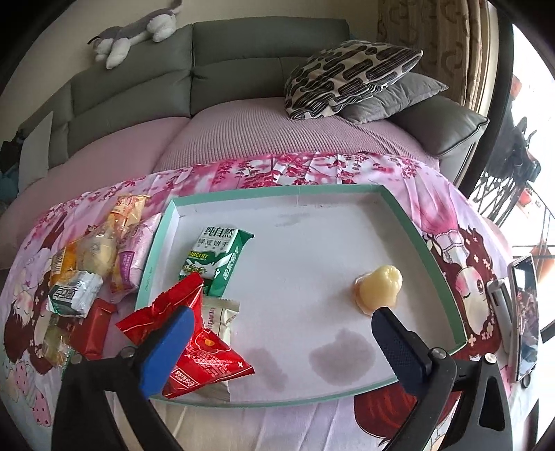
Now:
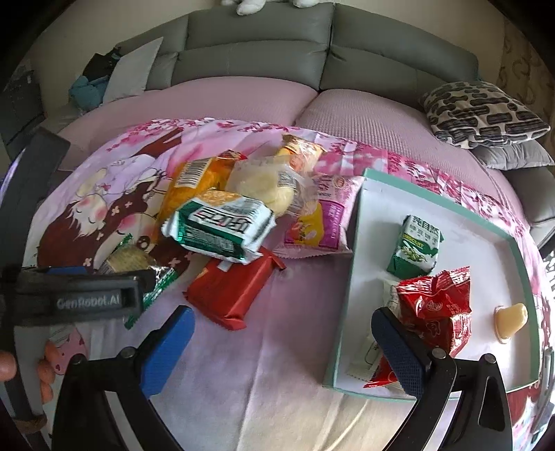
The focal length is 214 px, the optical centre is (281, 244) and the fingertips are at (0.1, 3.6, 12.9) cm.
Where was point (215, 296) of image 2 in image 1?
[81, 342]
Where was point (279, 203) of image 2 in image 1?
[100, 267]
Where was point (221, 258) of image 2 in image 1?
[78, 317]
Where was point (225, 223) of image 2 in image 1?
[66, 295]
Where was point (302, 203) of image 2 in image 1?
[116, 259]
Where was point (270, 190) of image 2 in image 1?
[92, 259]
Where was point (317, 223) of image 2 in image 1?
[118, 273]
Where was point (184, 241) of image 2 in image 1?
[59, 312]
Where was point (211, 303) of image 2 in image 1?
[81, 347]
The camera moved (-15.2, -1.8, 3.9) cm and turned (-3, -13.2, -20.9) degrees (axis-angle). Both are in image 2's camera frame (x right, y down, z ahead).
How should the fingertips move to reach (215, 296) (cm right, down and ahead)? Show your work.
In image 1: (81, 342)
Lens distortion: too large to triangulate
Depth ≈ 13.9 cm
Right of the camera ≈ -4.5 cm
Down from the camera ≈ 3.6 cm
From the fingertips = (right, down, depth) - fingertips = (-4.5, 3.6, 13.9) - (0.1, 3.6, 12.9) = (-4.6, 0.0, 1.0) cm
If I closed now, would that point be between the fingertips? maybe
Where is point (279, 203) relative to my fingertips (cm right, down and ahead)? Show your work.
In image 1: (100, 267)
Lens distortion: too large to triangulate
Depth ≈ 18.0 cm
Right of the camera = (x - centre x) * depth / focal length = (279 - 281) * 18.0 / 214 = -0.2 cm
Down from the camera = (y - centre y) * depth / focal length = (203 - 244) * 18.0 / 214 = -3.4 cm
From the fingertips = (right, down, depth) - fingertips = (-0.2, -3.4, 18.0) - (0.1, 3.6, 12.9) = (-0.3, -7.0, 5.1) cm
If I closed now, would that point be between the fingertips? no
